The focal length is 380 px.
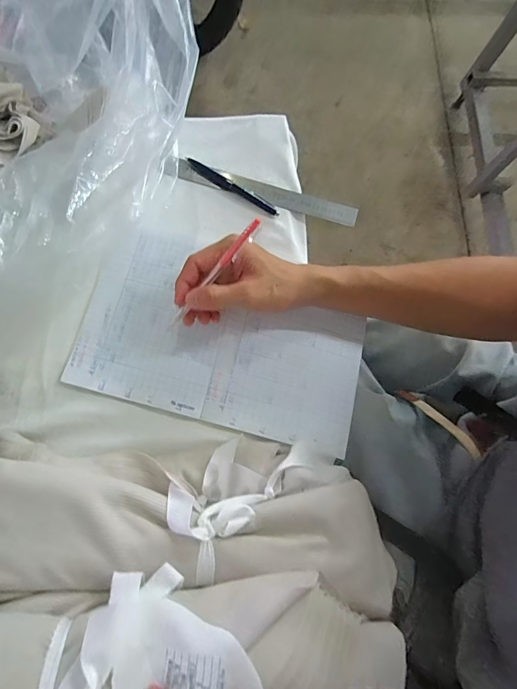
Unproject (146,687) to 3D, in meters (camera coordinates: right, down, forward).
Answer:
(-0.067, 0.201, 0.213)

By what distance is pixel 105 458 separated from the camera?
332mm

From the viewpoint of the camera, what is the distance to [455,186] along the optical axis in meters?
1.323

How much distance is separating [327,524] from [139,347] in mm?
250

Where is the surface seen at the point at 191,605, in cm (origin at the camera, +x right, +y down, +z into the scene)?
(-5.0, 18.5, 26.3)

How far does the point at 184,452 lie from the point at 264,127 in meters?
0.422

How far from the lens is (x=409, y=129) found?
56.68 inches

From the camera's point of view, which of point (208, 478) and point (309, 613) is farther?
point (208, 478)

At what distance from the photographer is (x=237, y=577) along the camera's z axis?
0.288 metres

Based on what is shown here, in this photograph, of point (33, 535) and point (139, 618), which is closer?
point (139, 618)

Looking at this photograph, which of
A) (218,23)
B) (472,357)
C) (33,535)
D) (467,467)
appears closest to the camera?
(33,535)

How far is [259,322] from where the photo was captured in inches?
16.43

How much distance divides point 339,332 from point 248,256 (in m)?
0.145

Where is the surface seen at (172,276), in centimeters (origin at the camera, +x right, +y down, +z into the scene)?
(-10.2, -7.7, 42.0)

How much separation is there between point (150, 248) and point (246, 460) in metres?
0.258

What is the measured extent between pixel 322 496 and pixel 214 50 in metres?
1.635

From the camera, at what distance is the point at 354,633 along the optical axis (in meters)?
0.284

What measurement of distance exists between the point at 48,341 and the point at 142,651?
0.296 metres

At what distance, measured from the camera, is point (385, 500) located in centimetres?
40.0

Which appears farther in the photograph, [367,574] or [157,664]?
[367,574]

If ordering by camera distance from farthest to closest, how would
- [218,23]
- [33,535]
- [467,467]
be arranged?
[218,23] > [467,467] > [33,535]

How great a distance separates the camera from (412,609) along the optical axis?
38.1cm

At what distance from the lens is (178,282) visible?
14.29 inches
